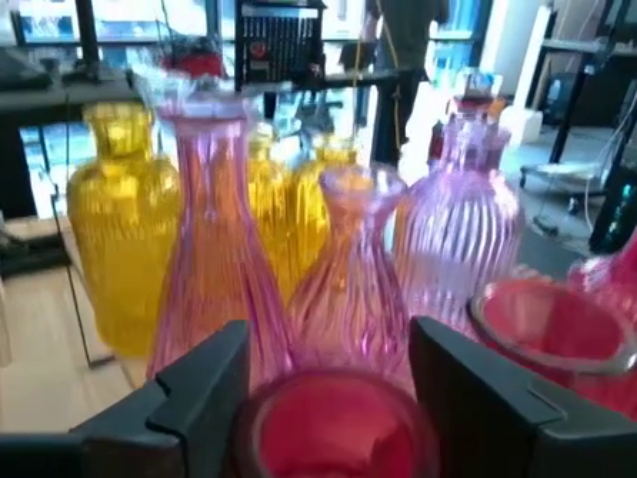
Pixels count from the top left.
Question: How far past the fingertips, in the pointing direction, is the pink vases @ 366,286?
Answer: about 8.6 centimeters

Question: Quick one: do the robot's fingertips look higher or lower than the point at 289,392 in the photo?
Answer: higher

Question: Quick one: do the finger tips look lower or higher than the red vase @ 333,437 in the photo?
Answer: higher

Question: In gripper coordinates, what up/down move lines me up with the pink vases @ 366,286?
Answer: down by 2.5 centimeters

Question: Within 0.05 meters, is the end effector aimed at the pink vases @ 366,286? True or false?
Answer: true

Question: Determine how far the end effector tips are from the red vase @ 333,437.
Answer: about 2.5 centimeters

